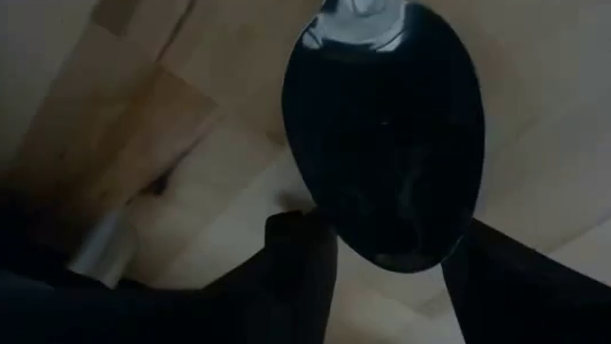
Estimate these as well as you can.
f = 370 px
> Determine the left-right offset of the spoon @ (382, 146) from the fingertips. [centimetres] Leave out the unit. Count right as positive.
-0.6
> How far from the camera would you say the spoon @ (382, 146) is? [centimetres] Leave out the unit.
7.4
